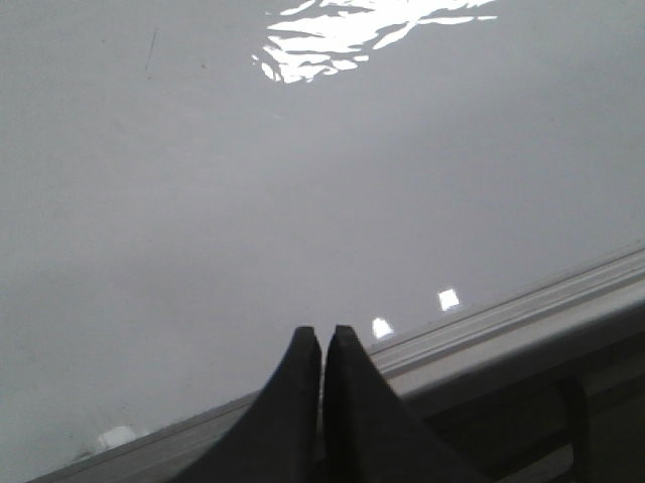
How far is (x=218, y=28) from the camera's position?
0.188 meters

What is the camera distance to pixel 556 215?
17.9cm

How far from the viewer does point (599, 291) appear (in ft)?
0.543

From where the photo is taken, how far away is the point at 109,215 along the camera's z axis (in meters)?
0.179

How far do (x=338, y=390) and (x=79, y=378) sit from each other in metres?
0.123

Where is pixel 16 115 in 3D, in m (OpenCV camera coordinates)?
(-0.113, -0.039, 0.184)

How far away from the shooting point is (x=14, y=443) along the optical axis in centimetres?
16.9

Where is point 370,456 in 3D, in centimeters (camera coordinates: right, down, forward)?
(0.6, 3.1, 6.6)

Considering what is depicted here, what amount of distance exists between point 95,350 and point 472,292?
0.131m

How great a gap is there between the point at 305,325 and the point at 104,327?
0.070 metres

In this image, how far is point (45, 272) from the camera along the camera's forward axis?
0.177 meters

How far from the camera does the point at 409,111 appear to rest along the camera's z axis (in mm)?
190

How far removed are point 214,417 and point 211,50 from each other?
13.1cm

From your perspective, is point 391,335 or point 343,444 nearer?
point 343,444

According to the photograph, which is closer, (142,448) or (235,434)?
(235,434)

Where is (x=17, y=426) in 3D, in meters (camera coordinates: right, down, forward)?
(-0.104, 0.070, 0.170)

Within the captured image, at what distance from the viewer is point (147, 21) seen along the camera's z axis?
0.187 meters

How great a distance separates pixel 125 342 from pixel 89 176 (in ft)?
0.200

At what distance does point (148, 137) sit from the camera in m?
0.182

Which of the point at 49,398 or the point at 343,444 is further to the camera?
the point at 49,398
